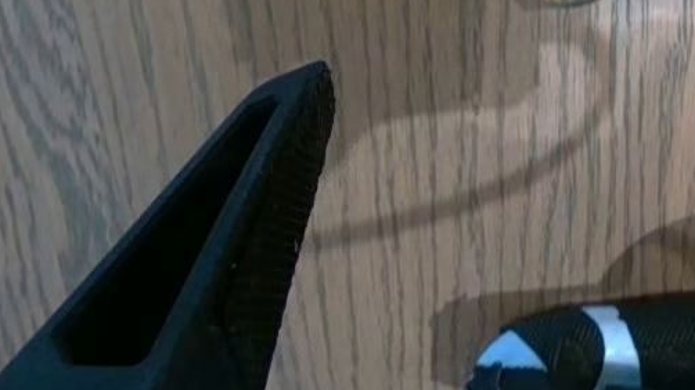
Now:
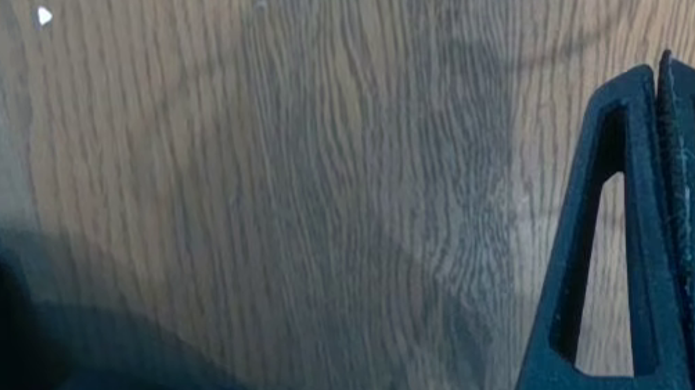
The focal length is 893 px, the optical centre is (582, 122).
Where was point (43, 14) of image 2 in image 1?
out of view
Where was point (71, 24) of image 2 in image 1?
out of view
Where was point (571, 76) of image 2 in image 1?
out of view
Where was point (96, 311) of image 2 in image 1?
out of view
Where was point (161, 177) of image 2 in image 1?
out of view
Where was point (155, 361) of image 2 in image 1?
out of view
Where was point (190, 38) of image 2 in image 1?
out of view
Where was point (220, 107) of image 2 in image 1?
out of view
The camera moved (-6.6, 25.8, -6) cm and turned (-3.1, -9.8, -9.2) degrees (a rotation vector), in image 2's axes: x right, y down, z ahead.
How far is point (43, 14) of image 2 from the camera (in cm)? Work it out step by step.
Same point in image 1: out of view, so can't triangulate
Depth ~ 42.6 cm
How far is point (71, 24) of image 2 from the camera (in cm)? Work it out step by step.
Same point in image 1: out of view, so can't triangulate
Depth ~ 42.8 cm
